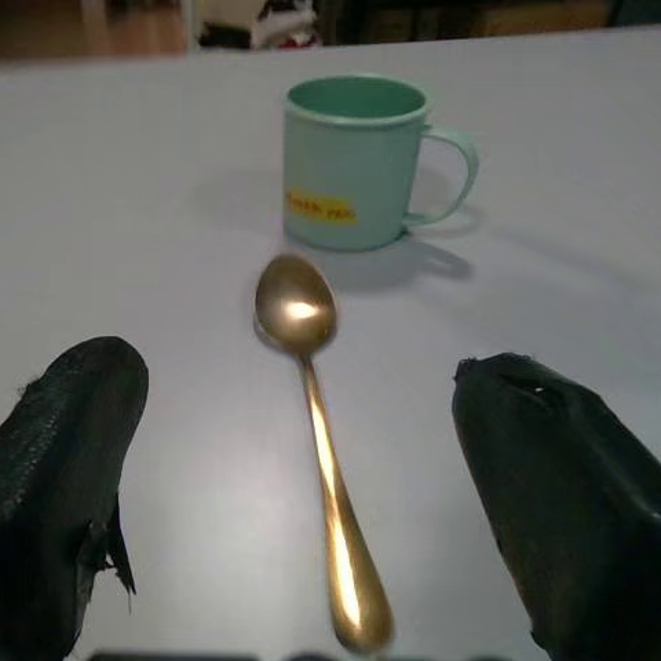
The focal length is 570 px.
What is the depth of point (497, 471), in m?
0.087
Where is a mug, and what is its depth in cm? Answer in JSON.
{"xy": [355, 130], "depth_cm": 28.8}
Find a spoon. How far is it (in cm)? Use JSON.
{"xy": [295, 303], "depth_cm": 28.1}
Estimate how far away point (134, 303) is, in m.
0.309
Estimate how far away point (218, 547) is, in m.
0.204
